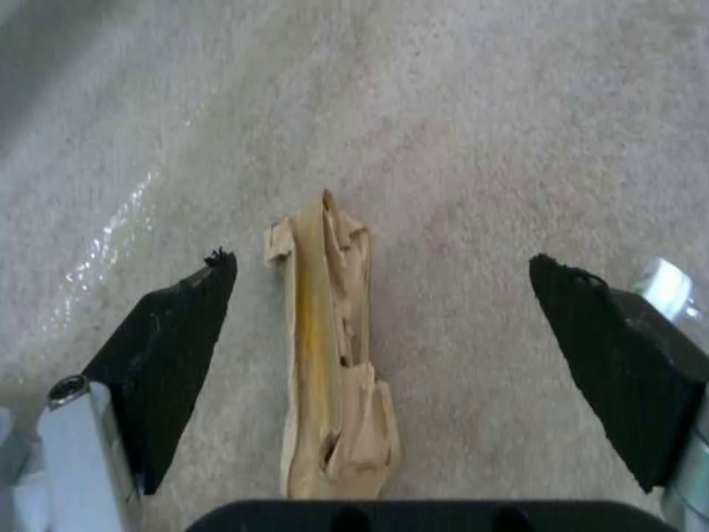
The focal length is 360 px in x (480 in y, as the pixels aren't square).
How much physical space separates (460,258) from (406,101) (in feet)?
0.356

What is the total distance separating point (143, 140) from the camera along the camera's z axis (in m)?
0.322

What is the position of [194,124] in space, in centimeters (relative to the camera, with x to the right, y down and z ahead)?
(-14.2, -9.4, 31.8)

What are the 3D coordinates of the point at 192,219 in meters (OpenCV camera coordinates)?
(-0.135, -0.029, 0.299)

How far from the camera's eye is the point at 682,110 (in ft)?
0.865

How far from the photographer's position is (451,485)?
234 millimetres

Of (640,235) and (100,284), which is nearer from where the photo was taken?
(640,235)

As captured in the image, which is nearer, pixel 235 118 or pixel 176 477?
pixel 176 477

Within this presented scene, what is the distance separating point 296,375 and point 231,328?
7.8 centimetres

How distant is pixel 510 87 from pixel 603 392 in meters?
0.244

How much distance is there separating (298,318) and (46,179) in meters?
0.281

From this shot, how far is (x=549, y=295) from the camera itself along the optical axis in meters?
0.113

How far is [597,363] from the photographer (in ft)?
0.299

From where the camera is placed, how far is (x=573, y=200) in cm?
26.1

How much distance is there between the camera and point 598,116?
27.1cm

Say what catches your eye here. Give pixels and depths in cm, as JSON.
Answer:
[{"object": "wrapper", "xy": [329, 355], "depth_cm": 21.6}]

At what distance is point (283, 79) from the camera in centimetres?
31.5

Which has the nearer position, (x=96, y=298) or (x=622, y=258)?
(x=622, y=258)
